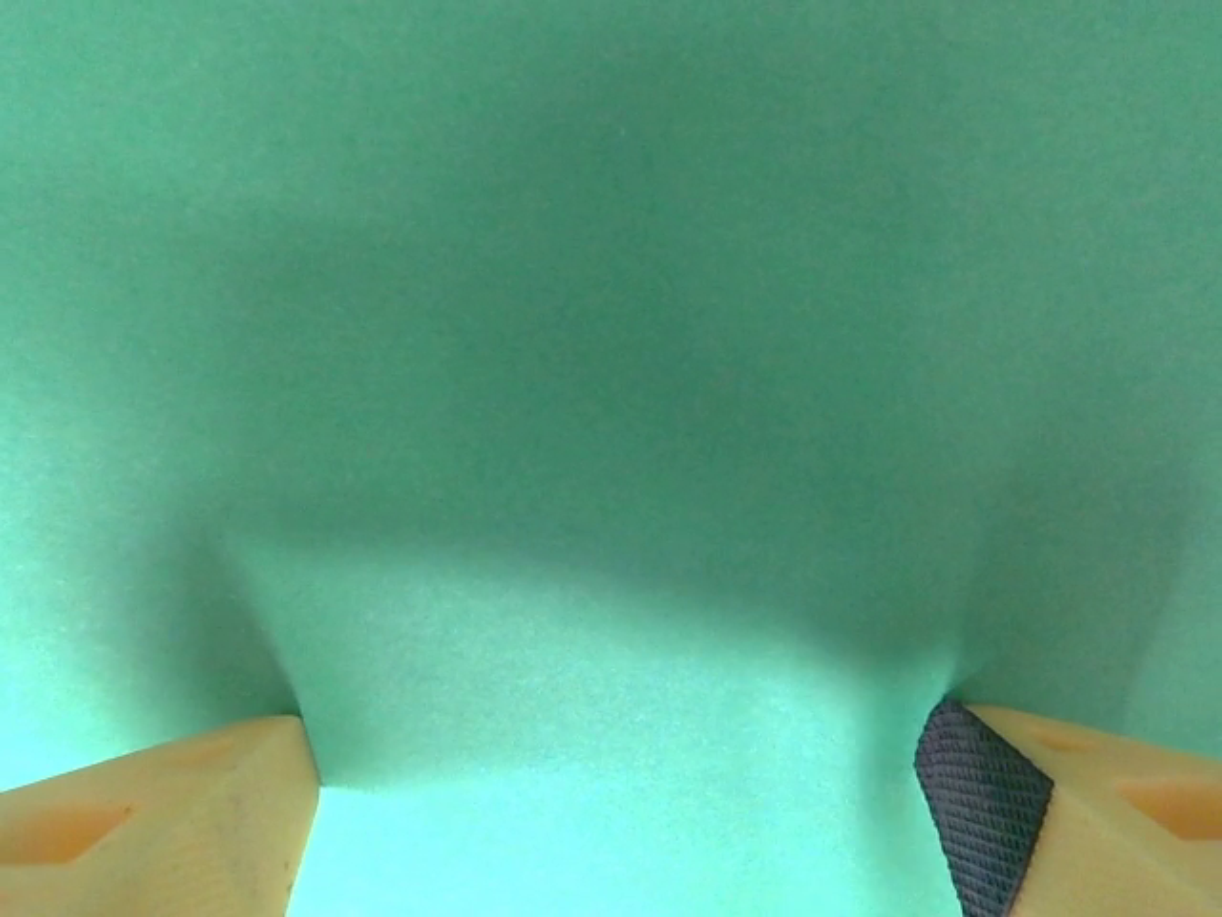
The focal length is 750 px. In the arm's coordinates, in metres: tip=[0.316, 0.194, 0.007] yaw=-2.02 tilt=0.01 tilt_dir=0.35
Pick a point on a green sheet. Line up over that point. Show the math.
Green sheet: pixel (583, 402)
Going straight down, the gripper lands at: (626, 742)
Offset right in the image: about -0.004 m
Offset up in the image: about 0.047 m
Image right, in the arm's axes = (cos(yaw), sin(yaw)) = (cos(-2.02), sin(-2.02)) = (-0.434, -0.901)
Image up, in the arm's axes = (-sin(yaw), cos(yaw)) = (0.901, -0.434)
Move = offset right * image right + offset up * image up = -0.004 * (-0.434, -0.901) + 0.047 * (0.901, -0.434) = (0.044, -0.017) m
New position = tip + move = (0.316, 0.194) + (0.044, -0.017) = (0.360, 0.177) m
Distance to move = sqrt(0.044^2 + (-0.017)^2) = 0.047 m
Lined up before the move (within 0.02 m)? 0.047 >= 0.02, so no
